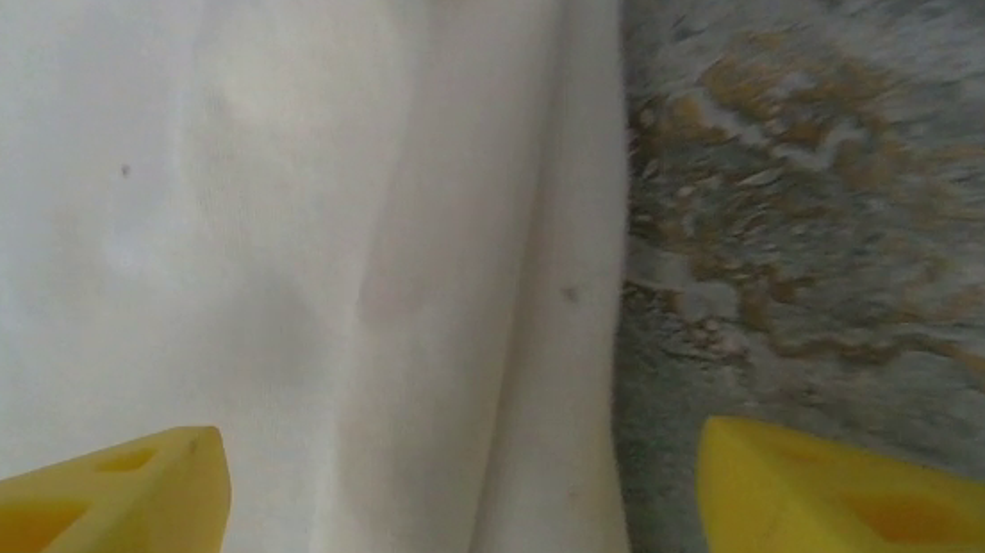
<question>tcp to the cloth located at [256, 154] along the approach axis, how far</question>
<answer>Estimated 5.4 cm.</answer>
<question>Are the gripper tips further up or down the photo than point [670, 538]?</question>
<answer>The gripper tips are further up in the photo.</answer>
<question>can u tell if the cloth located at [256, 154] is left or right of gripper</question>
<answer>left</answer>
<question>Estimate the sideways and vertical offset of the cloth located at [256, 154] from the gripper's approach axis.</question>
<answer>You'd move 3.9 cm left and 2.2 cm up.</answer>
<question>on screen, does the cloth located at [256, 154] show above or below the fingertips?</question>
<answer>In the image, the cloth located at [256, 154] is above the fingertips.</answer>
